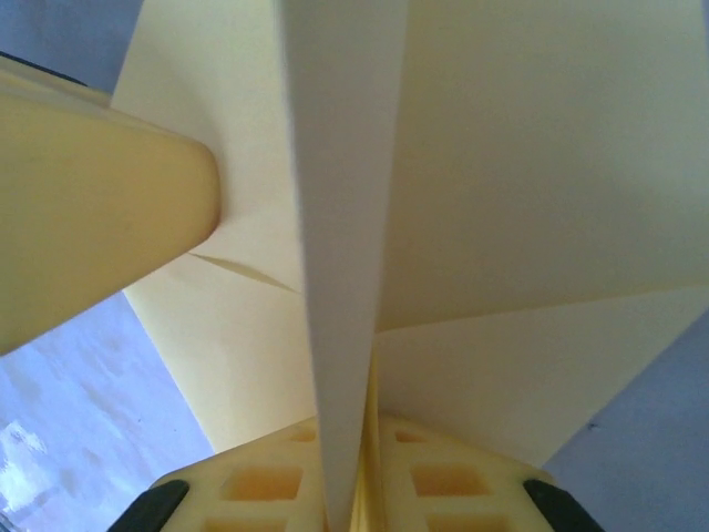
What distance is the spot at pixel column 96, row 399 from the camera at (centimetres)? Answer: Close to 15.0 cm.
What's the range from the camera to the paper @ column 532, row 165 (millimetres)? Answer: That's 69 mm.
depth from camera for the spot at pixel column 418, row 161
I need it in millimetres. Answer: I'd estimate 77 mm.
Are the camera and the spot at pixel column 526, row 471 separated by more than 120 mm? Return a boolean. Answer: false
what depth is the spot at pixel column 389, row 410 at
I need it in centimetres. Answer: Somewhere near 9.3 cm.
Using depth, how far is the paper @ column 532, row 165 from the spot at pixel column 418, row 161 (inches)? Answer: About 0.7 in apart.
